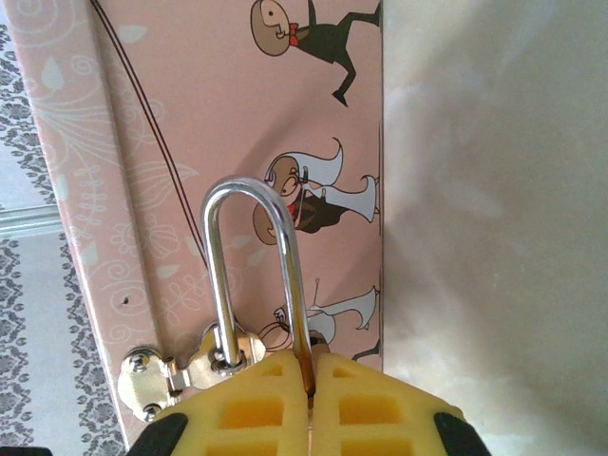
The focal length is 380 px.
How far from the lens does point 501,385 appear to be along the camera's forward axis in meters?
0.085

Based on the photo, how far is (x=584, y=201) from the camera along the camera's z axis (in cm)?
6.2

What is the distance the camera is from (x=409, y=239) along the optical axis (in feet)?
0.351

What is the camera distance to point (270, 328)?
11.3cm

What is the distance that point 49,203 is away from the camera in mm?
686

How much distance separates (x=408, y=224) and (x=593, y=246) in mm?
48

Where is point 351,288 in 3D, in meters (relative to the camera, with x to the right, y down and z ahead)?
(0.015, 0.018, 0.119)

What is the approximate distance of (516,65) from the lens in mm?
69

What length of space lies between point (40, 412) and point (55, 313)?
0.161 meters

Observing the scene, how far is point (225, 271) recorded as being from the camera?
9.7cm

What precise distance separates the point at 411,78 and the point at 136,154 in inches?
2.77

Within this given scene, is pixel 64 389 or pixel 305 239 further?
pixel 64 389

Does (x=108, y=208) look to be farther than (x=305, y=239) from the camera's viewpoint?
No

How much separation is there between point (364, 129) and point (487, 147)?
3.7cm

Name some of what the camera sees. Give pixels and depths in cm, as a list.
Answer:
- padlock (217, 275): 9.5 cm

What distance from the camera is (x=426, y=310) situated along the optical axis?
106 millimetres

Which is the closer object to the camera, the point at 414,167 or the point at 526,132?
the point at 526,132

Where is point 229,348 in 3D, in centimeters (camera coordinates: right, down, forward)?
(-2.0, 3.1, 10.1)
